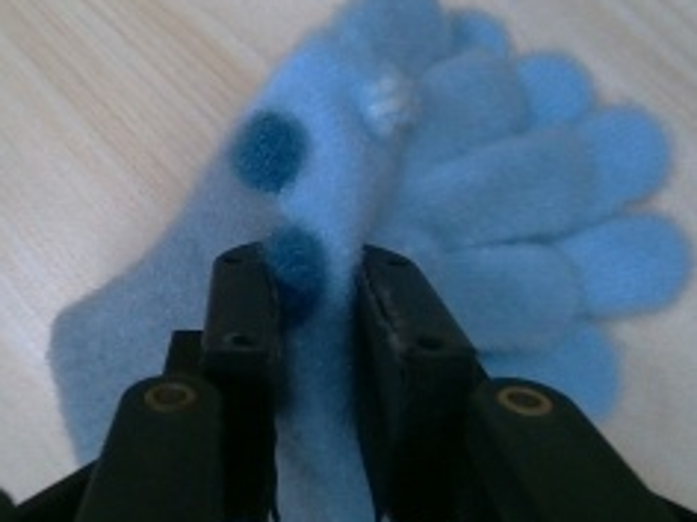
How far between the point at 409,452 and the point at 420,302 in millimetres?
19

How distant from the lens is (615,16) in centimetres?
15.0

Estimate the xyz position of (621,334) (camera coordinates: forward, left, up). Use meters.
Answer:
(0.143, -0.055, -0.015)

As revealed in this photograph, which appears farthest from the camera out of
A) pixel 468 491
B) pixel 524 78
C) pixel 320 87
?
pixel 524 78

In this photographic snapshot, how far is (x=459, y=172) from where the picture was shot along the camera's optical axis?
0.350 feet

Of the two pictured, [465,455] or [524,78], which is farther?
[524,78]

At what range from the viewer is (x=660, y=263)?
5.62 inches

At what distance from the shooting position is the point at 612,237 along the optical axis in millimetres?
127

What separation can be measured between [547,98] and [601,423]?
66 mm

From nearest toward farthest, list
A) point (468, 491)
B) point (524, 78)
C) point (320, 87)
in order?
1. point (468, 491)
2. point (320, 87)
3. point (524, 78)

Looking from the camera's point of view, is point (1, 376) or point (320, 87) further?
point (1, 376)

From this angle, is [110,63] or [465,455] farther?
[110,63]

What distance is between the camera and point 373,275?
0.087 metres

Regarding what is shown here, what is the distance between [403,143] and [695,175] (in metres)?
0.081

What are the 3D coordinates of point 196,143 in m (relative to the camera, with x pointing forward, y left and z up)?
(0.149, 0.036, 0.028)

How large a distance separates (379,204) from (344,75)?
19mm

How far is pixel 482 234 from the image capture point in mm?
112

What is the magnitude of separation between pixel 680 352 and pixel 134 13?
14.5cm

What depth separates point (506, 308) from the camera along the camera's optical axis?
113mm

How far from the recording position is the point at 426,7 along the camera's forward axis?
101mm

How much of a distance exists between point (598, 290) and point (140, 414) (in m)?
0.091

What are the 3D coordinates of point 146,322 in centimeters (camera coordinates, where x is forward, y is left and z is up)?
(9.4, 3.1, -0.9)

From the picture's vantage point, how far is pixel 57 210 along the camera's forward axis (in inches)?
5.85
